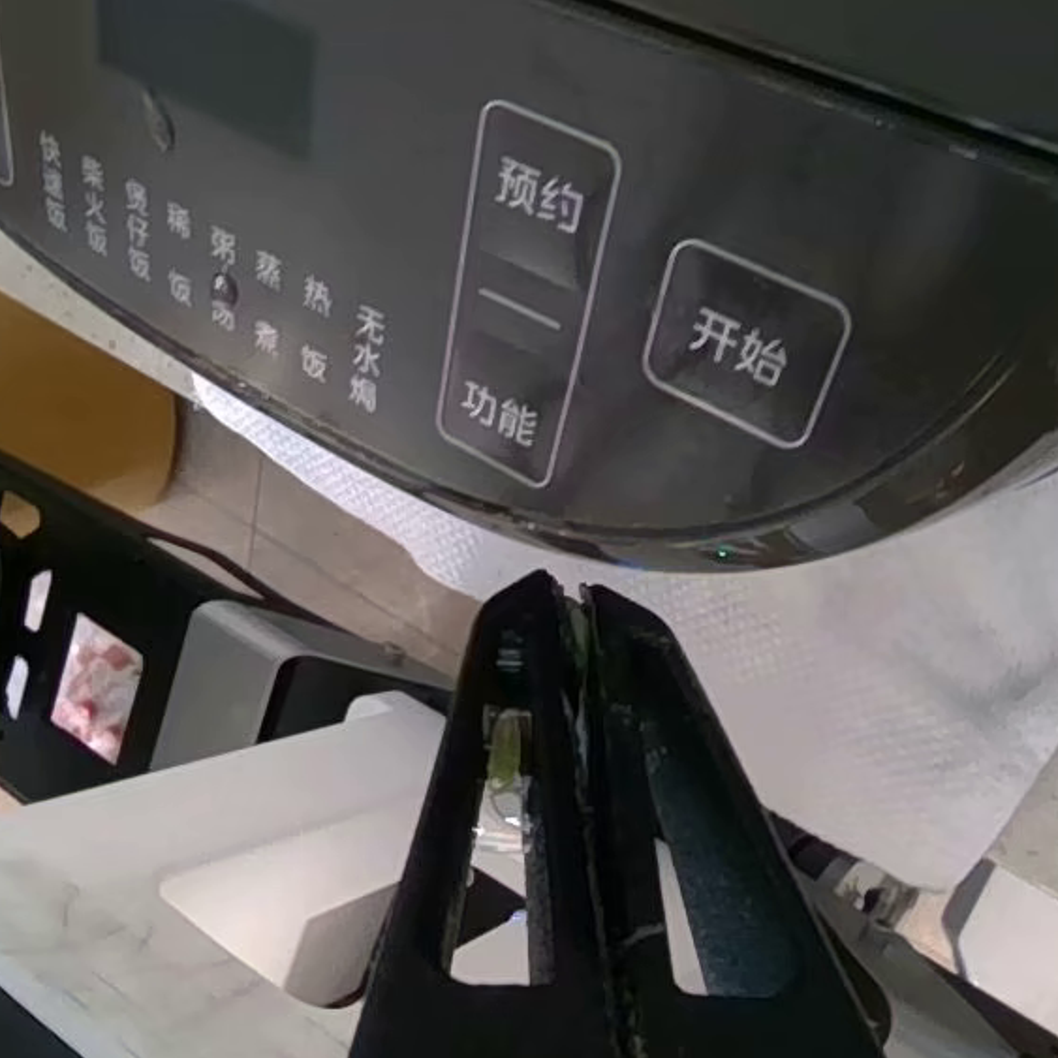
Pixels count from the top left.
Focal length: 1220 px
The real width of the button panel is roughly 0.9in.
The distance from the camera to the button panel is 5.4in.
